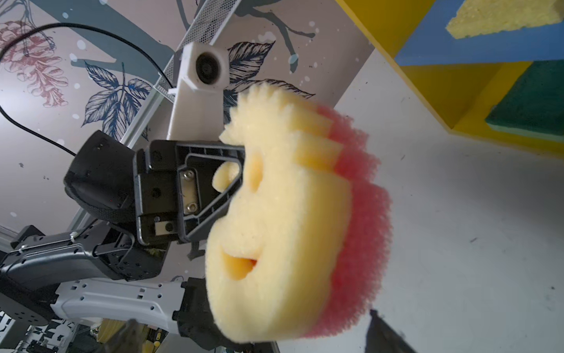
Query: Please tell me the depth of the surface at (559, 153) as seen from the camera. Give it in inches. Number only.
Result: 11.1
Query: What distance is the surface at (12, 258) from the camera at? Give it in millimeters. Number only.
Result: 307
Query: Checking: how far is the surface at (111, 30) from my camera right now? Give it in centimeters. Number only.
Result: 53.8
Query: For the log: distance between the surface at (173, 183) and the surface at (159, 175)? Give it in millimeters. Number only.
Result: 12
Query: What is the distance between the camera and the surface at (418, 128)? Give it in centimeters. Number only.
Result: 44.2
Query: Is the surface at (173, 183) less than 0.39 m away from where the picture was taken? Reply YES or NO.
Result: YES
